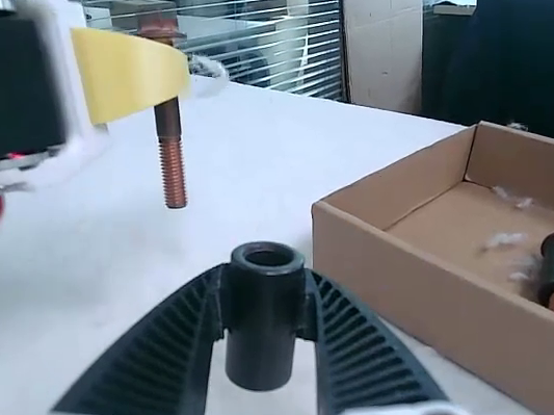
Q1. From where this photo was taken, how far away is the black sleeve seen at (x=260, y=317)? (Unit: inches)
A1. 4.6 in

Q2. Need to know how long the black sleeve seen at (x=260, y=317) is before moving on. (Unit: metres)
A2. 0.040 m

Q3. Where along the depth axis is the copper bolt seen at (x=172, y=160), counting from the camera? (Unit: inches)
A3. 7.4 in

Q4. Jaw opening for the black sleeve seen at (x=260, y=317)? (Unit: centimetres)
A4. 2.1 cm

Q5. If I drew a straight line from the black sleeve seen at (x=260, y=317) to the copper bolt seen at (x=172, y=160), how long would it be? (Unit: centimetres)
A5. 9.4 cm

